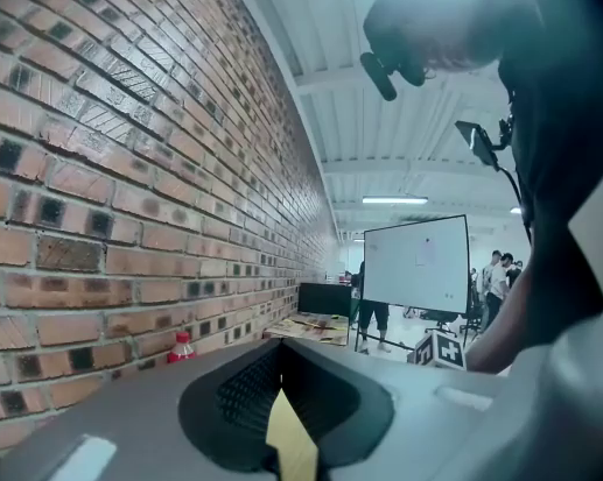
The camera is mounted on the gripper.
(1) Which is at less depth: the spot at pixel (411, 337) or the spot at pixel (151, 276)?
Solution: the spot at pixel (151, 276)
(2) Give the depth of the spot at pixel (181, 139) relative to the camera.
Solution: about 14.2 inches
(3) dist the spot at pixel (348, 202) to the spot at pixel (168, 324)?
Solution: about 152.3 inches
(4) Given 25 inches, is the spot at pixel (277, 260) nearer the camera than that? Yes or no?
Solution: no
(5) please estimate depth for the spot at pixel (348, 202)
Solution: about 149.6 inches
